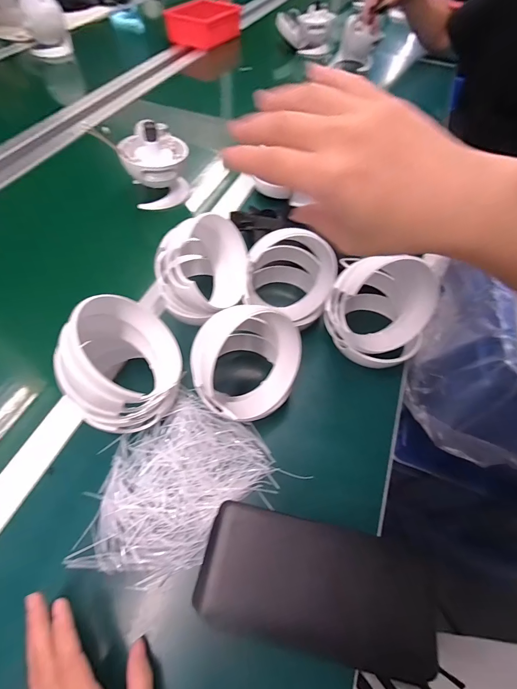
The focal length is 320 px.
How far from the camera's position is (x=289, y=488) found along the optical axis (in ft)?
1.10

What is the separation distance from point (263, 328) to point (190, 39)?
1261 mm

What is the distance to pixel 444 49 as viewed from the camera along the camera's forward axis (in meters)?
1.18

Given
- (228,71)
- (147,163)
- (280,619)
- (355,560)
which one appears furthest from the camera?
(228,71)

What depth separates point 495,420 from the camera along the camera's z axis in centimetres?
34.4

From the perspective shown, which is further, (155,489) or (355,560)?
(155,489)

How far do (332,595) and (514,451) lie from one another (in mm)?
271

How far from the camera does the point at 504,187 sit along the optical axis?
6.11 inches

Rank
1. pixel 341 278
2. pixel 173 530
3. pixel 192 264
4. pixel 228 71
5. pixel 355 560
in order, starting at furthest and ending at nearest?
pixel 228 71, pixel 192 264, pixel 341 278, pixel 173 530, pixel 355 560

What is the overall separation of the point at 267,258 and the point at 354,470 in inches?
12.15

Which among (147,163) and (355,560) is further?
(147,163)

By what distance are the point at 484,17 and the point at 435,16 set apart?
23.1 cm

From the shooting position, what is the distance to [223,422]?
369mm

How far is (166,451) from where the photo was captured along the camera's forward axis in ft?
1.14

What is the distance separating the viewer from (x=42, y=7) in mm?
969

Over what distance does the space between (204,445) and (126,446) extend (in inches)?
3.46

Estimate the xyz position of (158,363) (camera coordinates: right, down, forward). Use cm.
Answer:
(-12.0, 2.4, 37.8)

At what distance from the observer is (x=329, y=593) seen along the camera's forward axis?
0.21m

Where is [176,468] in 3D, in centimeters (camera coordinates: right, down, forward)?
(-8.9, 13.6, 33.6)

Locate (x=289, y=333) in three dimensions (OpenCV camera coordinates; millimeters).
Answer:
(32, -11, 351)

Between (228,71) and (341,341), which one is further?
(228,71)

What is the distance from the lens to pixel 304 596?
0.673 ft

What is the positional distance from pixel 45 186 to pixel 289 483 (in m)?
0.67
